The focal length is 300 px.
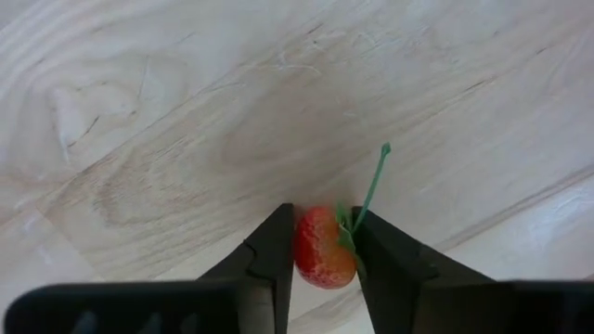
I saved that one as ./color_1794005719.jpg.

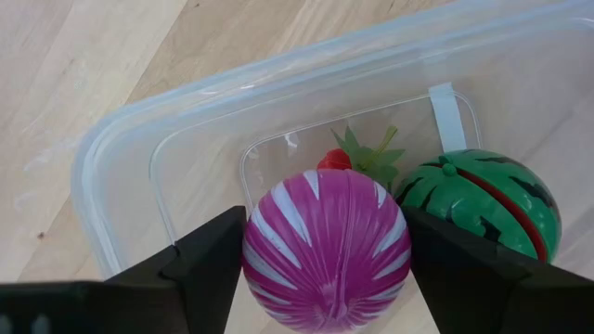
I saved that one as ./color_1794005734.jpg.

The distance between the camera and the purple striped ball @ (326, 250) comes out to 85 mm.
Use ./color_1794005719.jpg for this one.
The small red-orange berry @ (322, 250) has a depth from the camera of 93 mm.
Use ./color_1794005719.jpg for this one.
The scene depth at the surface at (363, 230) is 90 mm.
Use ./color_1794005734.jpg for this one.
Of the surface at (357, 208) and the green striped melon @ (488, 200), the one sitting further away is the green striped melon @ (488, 200).
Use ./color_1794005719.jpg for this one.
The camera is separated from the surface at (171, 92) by 97 mm.
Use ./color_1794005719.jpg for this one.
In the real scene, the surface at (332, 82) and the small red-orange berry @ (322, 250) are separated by 53 mm, point to point.
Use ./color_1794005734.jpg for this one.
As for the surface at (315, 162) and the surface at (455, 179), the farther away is the surface at (315, 162).
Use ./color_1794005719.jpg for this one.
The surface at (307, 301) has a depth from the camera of 124 mm.
